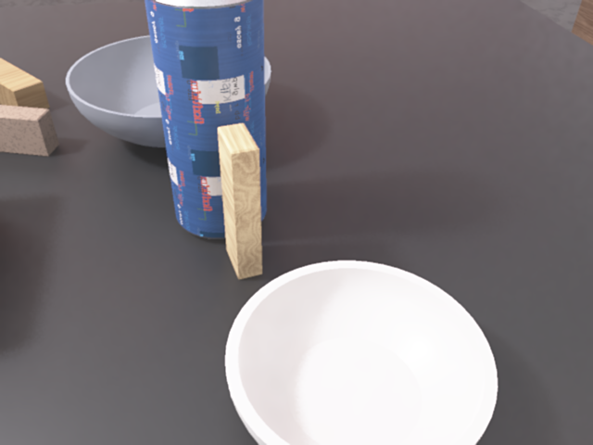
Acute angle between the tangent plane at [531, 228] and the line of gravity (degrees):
90
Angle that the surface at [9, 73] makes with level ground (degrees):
0
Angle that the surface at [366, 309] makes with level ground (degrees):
44
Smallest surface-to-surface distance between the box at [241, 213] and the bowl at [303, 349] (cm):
3
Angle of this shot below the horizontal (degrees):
39
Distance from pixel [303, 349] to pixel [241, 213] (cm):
7
